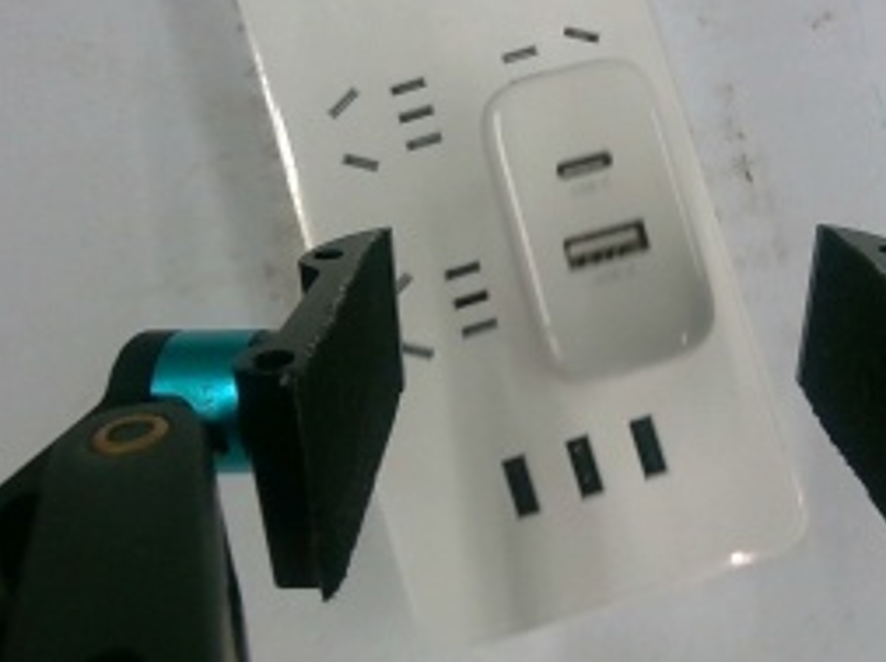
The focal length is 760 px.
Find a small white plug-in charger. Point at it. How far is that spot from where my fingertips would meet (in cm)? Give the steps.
Where the fingertips would meet: at (602, 373), depth: about 11.2 cm
Small white plug-in charger: at (576, 141), depth: about 16.3 cm
Ahead = object depth - fingertip depth = 16.3 - 11.2 = 5.1 cm
Right of the fingertips: about -0.1 cm
Down from the fingertips: about -4.6 cm
Straight-line distance = sqrt(ahead^2 + right^2 + down^2) = sqrt(5.1^2 + (-0.1)^2 + (-4.6)^2) = 6.9 cm
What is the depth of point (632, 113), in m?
0.163
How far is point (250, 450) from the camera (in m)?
0.078
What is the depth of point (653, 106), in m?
0.164
